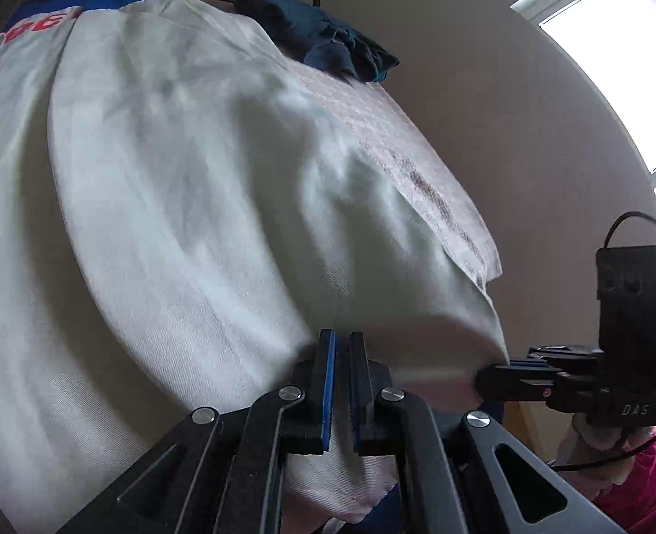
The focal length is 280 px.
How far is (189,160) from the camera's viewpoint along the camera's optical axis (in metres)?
0.130

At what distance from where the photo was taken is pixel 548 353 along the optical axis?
0.511 feet

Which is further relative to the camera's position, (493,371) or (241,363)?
(493,371)

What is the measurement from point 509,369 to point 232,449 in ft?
0.475

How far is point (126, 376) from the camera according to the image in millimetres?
86

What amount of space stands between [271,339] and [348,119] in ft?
1.012

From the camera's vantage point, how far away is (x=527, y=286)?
86.9 cm

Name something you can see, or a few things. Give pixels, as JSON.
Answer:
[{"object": "red lettering", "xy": [39, 25]}]

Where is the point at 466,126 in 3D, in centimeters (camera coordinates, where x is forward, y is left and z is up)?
(84.0, -50.9, 52.4)

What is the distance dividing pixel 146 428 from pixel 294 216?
12.5 cm

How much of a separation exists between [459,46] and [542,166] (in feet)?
1.841

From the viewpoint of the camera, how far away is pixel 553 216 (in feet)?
2.425

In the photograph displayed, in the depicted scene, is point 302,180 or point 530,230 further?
point 530,230

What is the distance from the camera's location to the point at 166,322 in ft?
0.321

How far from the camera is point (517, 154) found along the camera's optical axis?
758 mm

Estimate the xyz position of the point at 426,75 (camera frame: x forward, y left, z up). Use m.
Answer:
(0.850, -0.379, 0.759)

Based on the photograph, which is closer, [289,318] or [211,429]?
[211,429]

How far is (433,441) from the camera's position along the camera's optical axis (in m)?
0.056
